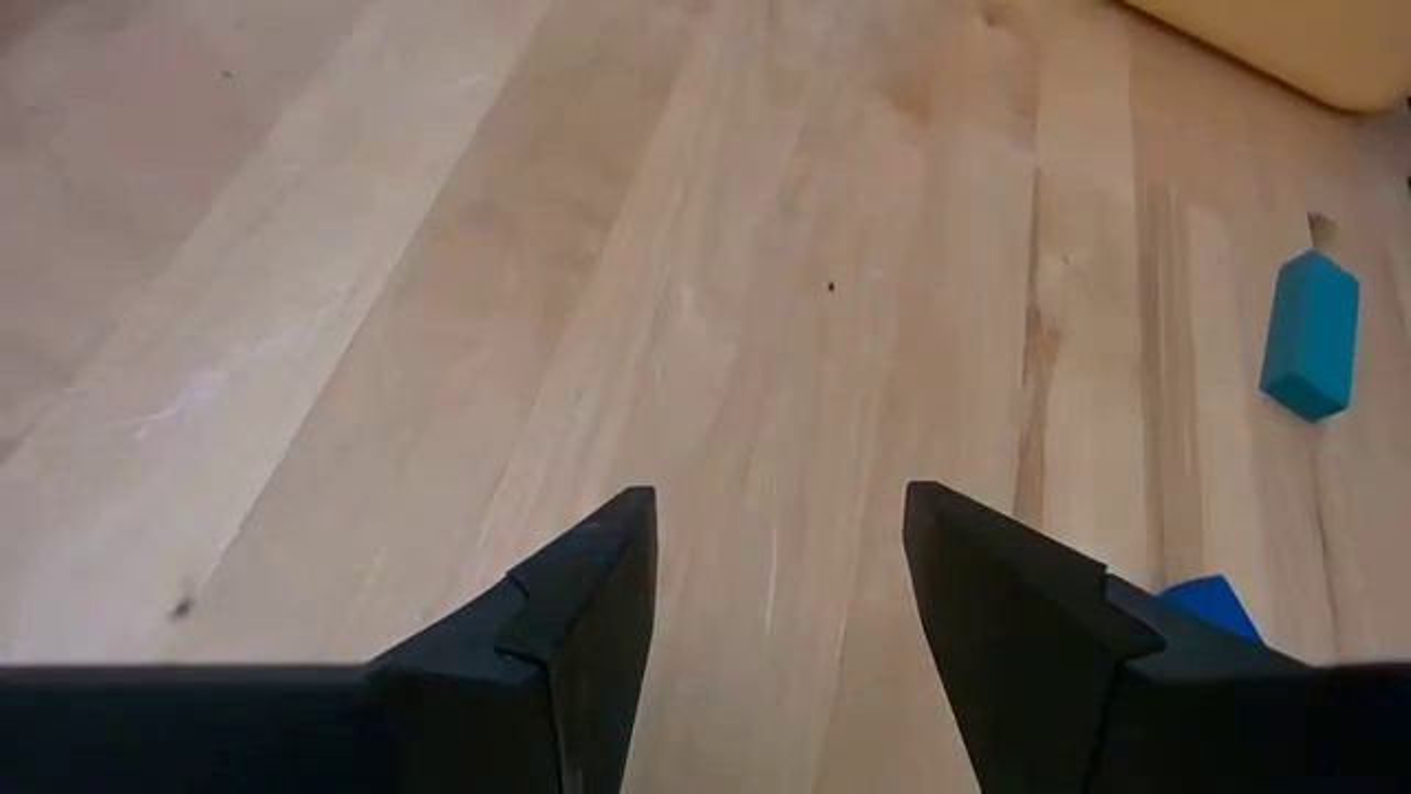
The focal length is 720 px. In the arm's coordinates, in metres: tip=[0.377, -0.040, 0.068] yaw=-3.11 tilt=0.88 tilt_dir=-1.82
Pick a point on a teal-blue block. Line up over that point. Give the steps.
Teal-blue block: pixel (1310, 349)
Going straight down, the gripper lands at: (661, 618)
Gap right in the picture ≈ 0.233 m
Gap up in the picture ≈ 0.105 m
Picture right, in the arm's axes = (cos(yaw), sin(yaw)) = (cos(-3.11), sin(-3.11)) = (-1.000, -0.032)
Picture up, in the arm's axes = (-sin(yaw), cos(yaw)) = (0.032, -1.000)
Move = gap right × picture right + gap up × picture up = 0.233 × (-1.000, -0.032) + 0.105 × (0.032, -1.000) = (-0.230, -0.112) m
Goal = tip + move = (0.377, -0.040) + (-0.230, -0.112) = (0.147, -0.152) m
Length of the move = √((-0.230)² + (-0.112)²) = 0.256 m
Lined up already (within 0.02 m)? 0.256 ≥ 0.02, so no
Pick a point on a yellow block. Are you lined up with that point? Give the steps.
Yellow block: pixel (1330, 45)
Going straight down, the gripper lands at: (661, 618)
Gap right in the picture ≈ 0.299 m
Gap up in the picture ≈ 0.269 m
Picture right, in the arm's axes = (cos(yaw), sin(yaw)) = (cos(-3.11), sin(-3.11)) = (-1.000, -0.032)
Picture up, in the arm's axes = (-sin(yaw), cos(yaw)) = (0.032, -1.000)
Move = gap right × picture right + gap up × picture up = 0.299 × (-1.000, -0.032) + 0.269 × (0.032, -1.000) = (-0.290, -0.279) m
Goal = tip + move = (0.377, -0.040) + (-0.290, -0.279) = (0.087, -0.319) m
Length of the move = √((-0.290)² + (-0.279)²) = 0.402 m
Lined up (within 0.02 m)? 0.402 ≥ 0.02, so no
